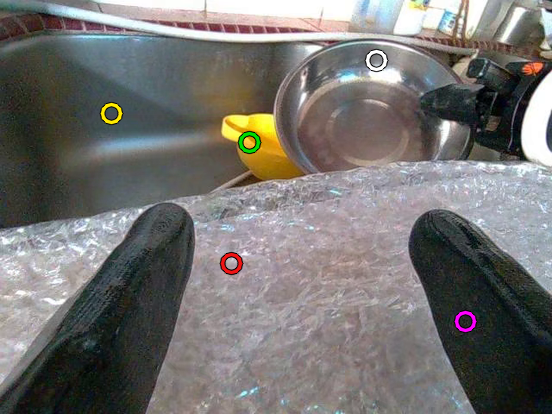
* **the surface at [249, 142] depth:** 39.0 cm
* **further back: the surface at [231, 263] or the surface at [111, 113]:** The surface at [111, 113]
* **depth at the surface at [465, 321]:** 7.6 cm
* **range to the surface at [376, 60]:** 33.0 cm
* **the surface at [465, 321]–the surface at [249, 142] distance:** 33.8 cm
